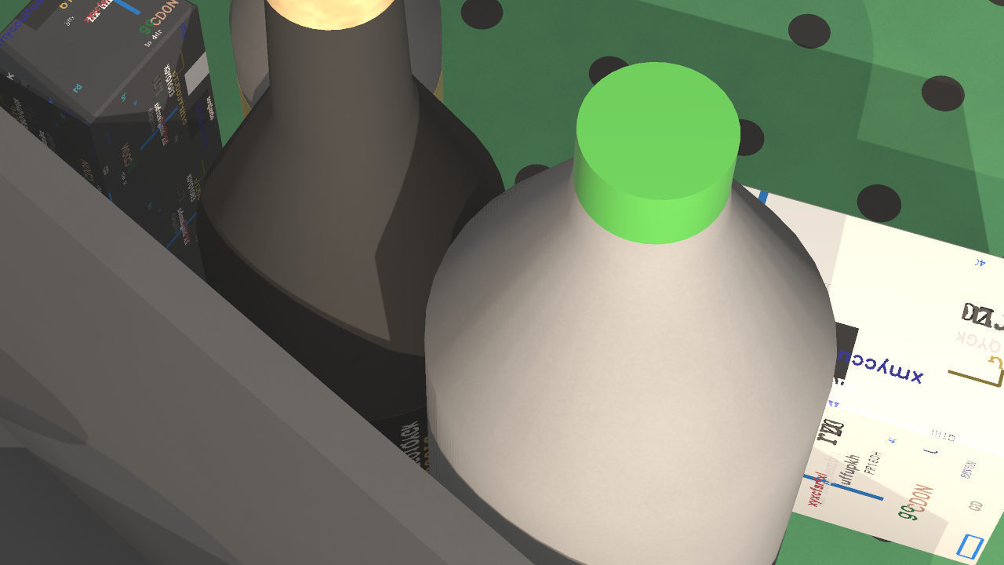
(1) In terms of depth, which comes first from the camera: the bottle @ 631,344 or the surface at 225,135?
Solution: the bottle @ 631,344
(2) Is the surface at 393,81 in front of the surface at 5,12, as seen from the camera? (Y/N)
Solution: Y
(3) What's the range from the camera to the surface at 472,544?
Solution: 464 mm
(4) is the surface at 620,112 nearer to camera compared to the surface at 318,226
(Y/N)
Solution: Y
